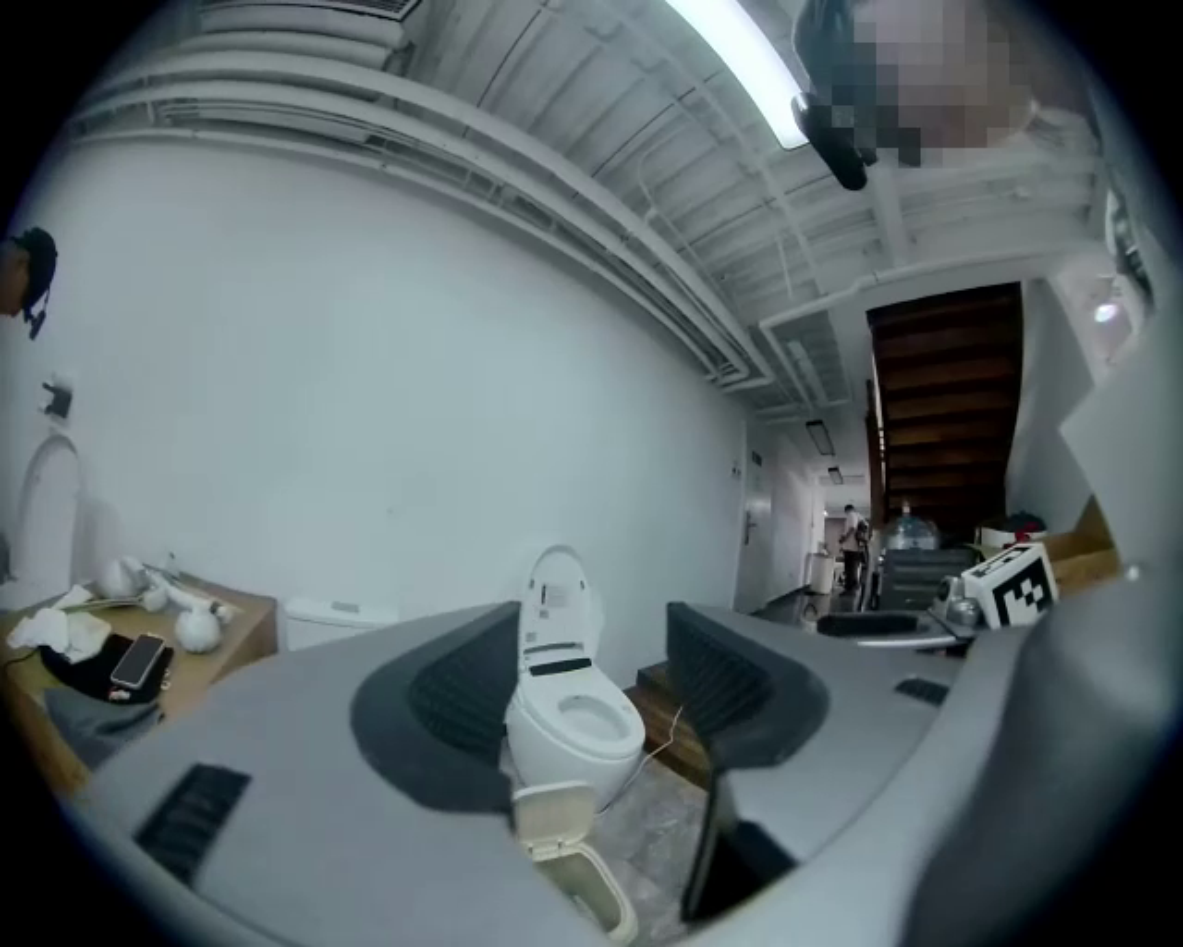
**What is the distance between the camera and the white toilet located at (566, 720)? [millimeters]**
744

